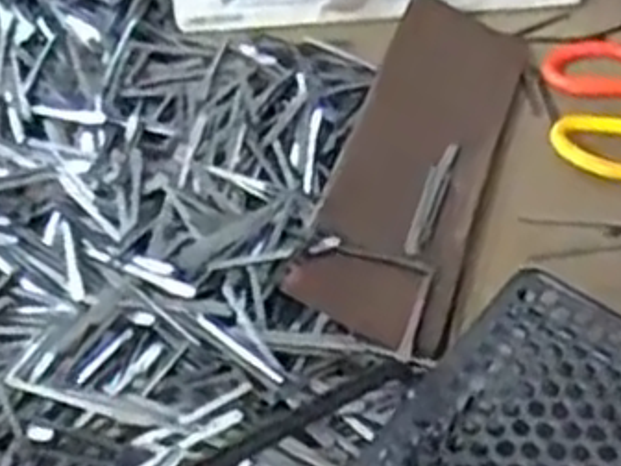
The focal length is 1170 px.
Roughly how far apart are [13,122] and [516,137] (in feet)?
0.999

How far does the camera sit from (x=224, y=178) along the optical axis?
655 mm

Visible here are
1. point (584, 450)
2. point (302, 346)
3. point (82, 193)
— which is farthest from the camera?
point (82, 193)

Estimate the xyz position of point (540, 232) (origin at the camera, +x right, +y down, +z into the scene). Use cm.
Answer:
(13.0, 0.0, 65.7)

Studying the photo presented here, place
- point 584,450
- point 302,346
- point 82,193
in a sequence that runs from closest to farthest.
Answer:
point 584,450, point 302,346, point 82,193

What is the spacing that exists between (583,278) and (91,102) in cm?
31.3

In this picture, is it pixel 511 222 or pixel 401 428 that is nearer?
pixel 401 428

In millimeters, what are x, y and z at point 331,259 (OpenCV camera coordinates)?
(11, 14, 604)

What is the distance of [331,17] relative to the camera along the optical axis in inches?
31.10

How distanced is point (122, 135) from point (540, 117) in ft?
0.853

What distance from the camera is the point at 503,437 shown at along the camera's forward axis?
0.492 metres

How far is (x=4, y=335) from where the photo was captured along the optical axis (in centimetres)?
59.3

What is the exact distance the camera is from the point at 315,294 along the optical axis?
59.8 cm

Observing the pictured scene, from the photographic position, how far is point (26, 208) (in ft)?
2.187

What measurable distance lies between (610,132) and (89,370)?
338 millimetres

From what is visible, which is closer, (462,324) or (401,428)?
(401,428)

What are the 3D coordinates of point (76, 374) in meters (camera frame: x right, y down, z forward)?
(-0.111, 0.067, 0.570)

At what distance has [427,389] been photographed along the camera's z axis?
507 mm

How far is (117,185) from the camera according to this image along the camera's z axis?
0.653 m

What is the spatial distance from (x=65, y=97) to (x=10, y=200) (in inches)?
3.62

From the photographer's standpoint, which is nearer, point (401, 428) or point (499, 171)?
point (401, 428)

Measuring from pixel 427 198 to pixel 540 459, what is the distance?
0.211 metres

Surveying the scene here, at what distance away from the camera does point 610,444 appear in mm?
486
